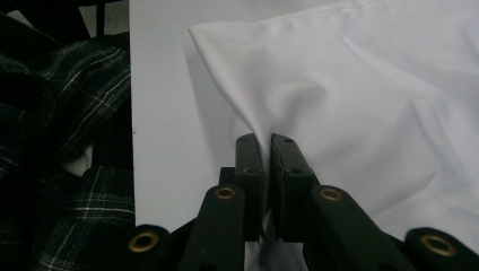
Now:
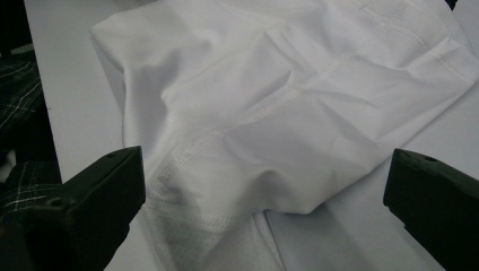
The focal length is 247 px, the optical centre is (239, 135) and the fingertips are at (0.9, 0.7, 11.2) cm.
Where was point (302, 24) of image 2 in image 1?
[464, 103]
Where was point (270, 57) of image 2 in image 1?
[412, 140]
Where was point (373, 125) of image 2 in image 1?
out of view
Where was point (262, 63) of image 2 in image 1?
[400, 149]
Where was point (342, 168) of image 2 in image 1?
out of view
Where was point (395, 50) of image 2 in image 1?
out of view
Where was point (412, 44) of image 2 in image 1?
out of view
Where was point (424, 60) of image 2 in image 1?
out of view
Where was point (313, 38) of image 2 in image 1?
[475, 129]
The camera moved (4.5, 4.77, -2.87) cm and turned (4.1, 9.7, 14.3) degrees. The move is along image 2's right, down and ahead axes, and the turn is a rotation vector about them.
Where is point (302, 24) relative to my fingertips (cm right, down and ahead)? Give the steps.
Match in image 1: (464, 103)
Lens distortion: small
With the camera's turn undone = (464, 103) rotated by (-4.1, -9.7, -14.3) degrees = (385, 81)
Shift in x = 385 - 302 = 83 px
Pixels from centre = 385 - 239 = 146 px
Depth = (focal length * move right - pixels from centre * move ahead) / shift = (247 * 4.5 - 146 * (-2.87)) / 83 = (1111.5 - (-419.02)) / 83 = 1530.52 / 83 = 18.4 cm
Right of the camera = (x - centre x) * depth / focal length = (302 - 239) * 18.4 / 247 = 4.7 cm
Down from the camera = (y - centre y) * depth / focal length = (24 - 135) * 18.4 / 247 = -8.3 cm
From the fingertips = (right, down, depth) - fingertips = (4.7, -8.3, 18.4) - (0.9, 0.7, 11.2) = (3.8, -9.0, 7.2) cm
Would the fingertips close on that exact spot? no
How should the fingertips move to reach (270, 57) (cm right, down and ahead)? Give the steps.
Match in image 1: (412, 140)
Lens distortion: small
With the camera's turn undone = (412, 140) rotated by (-4.1, -9.7, -14.3) degrees = (354, 122)
Shift in x = 354 - 270 = 84 px
Pixels from centre = 354 - 239 = 115 px
Depth = (focal length * move right - pixels from centre * move ahead) / shift = (247 * 4.5 - 115 * (-2.87)) / 84 = (1111.5 - (-330.05)) / 84 = 1441.55 / 84 = 17.2 cm
Right of the camera = (x - centre x) * depth / focal length = (270 - 239) * 17.2 / 247 = 2.2 cm
Down from the camera = (y - centre y) * depth / focal length = (57 - 135) * 17.2 / 247 = -5.4 cm
From the fingertips = (right, down, depth) - fingertips = (2.2, -5.4, 17.2) - (0.9, 0.7, 11.2) = (1.3, -6.1, 6.0) cm
Would the fingertips close on that exact spot? no
